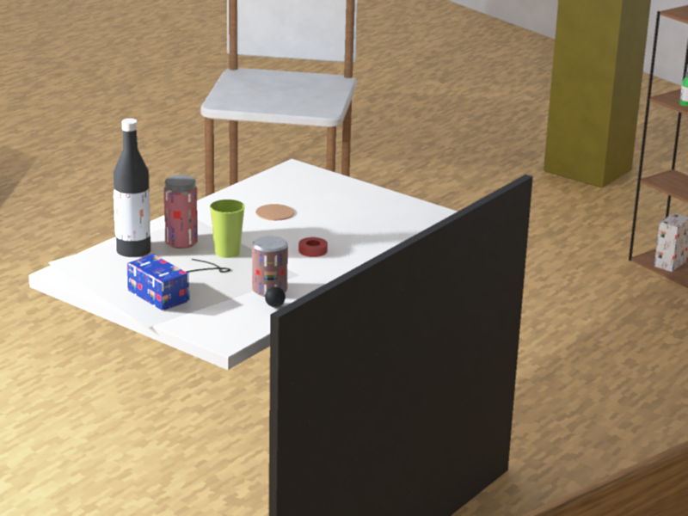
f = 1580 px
The depth of the ball at (x=274, y=297) is 10.5 ft.
Depth-wise, pixel (x=105, y=218) exceeds the box at (x=157, y=282) by 6.6 ft.
Relative to the camera, pixel (x=424, y=27) is deeper than pixel (x=148, y=249) by 12.4 ft.
The bottle at (x=132, y=197) lies at roughly 11.0 ft from the camera.
Relative to the camera, pixel (x=185, y=275) sits at a depth of 10.5 ft.
The z-distance from the camera to pixel (x=118, y=212) is 11.1 ft.
Pixel (x=215, y=215) appears at a camera distance of 11.1 ft.
